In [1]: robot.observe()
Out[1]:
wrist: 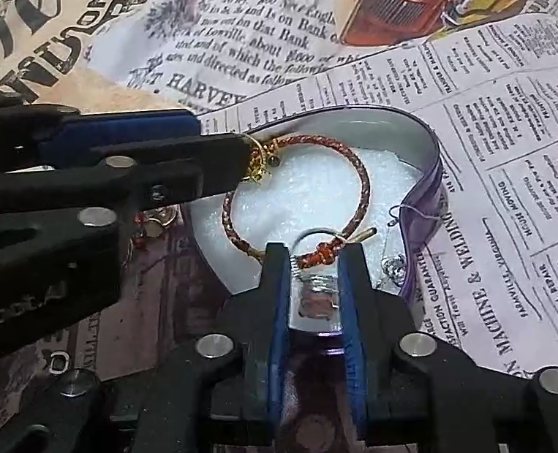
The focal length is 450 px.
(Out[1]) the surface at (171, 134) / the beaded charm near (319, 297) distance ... 0.072m
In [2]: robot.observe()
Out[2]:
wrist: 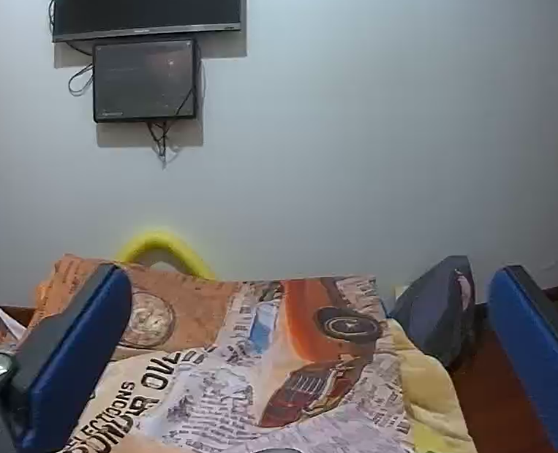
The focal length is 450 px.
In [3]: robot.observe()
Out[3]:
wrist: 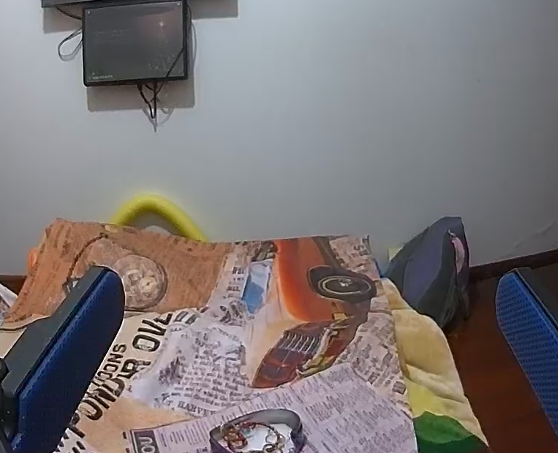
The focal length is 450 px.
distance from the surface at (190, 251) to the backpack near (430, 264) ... 0.930m
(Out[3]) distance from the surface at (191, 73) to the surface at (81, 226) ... 0.841m
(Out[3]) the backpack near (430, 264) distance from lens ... 1.621m
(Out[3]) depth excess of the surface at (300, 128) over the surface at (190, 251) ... 0.547m
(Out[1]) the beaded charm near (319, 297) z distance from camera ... 0.141m
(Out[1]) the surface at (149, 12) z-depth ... 0.256m
